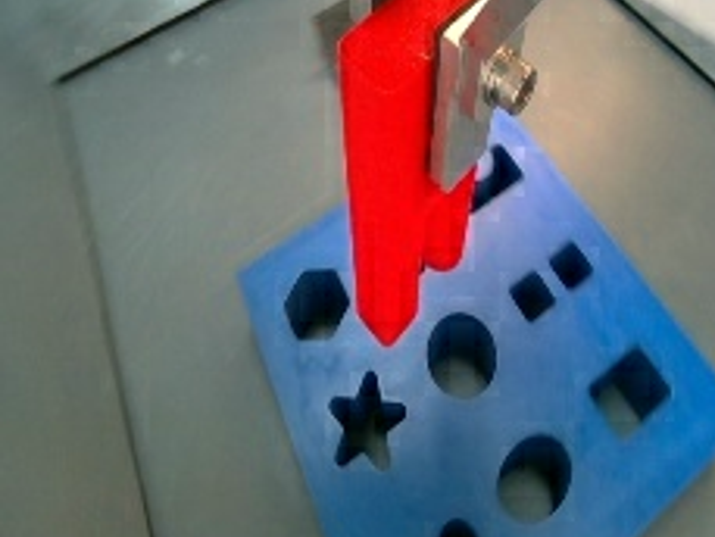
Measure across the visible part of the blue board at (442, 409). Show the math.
Real size ≈ 22.6 cm
Edges: (316, 507), (630, 265)
Size in the image = √((630 - 316)² + (507 - 265)²) = 396 px
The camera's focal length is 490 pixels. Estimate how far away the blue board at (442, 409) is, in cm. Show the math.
Depth = focal length × real size / size in the image = 490 × 22.6 / 396 = 28.0 cm
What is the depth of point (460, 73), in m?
0.113
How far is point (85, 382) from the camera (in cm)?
33.7
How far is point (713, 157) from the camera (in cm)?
41.6
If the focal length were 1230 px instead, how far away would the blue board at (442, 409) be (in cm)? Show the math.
Depth = focal length × real size / size in the image = 1230 × 22.6 / 396 = 70.2 cm
